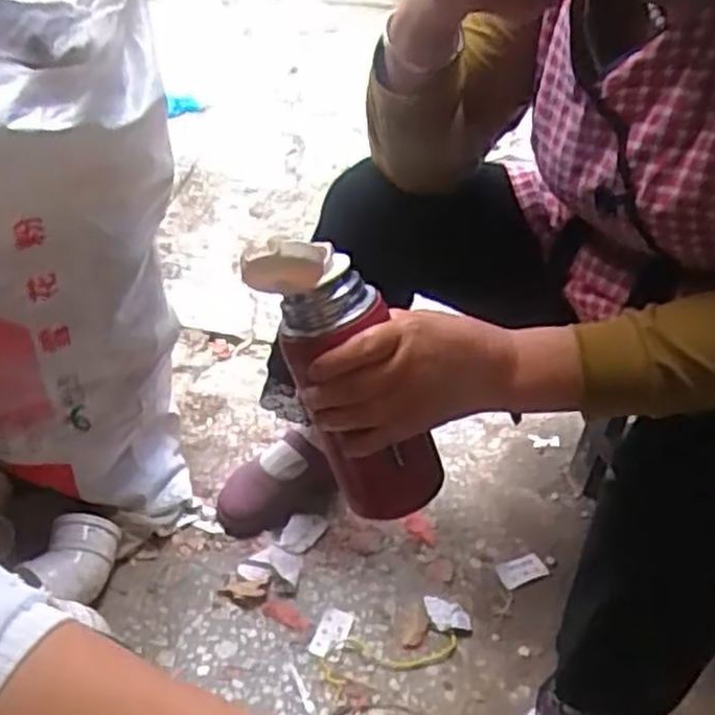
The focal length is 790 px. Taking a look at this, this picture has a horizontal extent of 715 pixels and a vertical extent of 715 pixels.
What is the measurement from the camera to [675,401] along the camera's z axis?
533 millimetres

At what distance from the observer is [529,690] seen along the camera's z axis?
2.785 feet

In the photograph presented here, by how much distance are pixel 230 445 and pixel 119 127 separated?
0.518m

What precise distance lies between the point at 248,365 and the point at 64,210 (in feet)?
1.793

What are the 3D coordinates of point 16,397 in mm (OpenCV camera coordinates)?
(-364, 42, 815)

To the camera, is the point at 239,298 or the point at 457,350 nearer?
the point at 457,350

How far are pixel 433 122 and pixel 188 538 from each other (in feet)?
1.861

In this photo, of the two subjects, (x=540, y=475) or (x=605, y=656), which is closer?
(x=605, y=656)

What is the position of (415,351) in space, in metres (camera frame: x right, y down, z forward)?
(0.037, -0.003, 0.518)

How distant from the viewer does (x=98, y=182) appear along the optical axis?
2.411ft

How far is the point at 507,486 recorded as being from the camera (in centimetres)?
111.5

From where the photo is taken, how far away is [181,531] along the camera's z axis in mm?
968

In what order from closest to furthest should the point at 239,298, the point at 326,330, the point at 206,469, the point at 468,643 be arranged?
1. the point at 326,330
2. the point at 468,643
3. the point at 206,469
4. the point at 239,298

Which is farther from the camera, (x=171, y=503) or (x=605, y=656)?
(x=171, y=503)

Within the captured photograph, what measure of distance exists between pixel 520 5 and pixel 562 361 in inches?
9.24

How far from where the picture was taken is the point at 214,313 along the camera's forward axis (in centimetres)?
134.3

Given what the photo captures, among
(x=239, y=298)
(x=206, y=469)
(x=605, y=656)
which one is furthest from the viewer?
(x=239, y=298)

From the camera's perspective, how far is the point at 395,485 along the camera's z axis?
56.2 cm

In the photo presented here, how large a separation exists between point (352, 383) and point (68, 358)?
413 mm

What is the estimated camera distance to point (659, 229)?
2.153 ft

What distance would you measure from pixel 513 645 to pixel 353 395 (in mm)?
519

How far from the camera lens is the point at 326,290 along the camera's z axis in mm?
516

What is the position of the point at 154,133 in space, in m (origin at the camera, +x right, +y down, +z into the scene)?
(-0.196, -0.214, 0.765)
